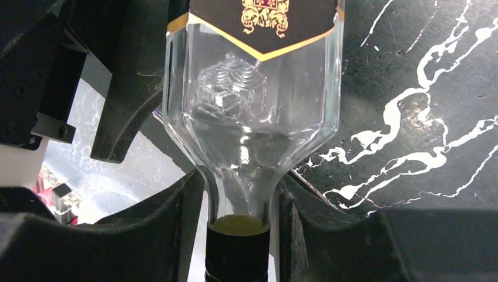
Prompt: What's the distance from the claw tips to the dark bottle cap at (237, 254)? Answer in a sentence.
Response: Measured from the fingertips, the dark bottle cap at (237, 254) is 5.1cm away.

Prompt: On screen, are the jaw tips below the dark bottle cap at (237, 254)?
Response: No.

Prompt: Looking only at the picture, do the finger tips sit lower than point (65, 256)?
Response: No.

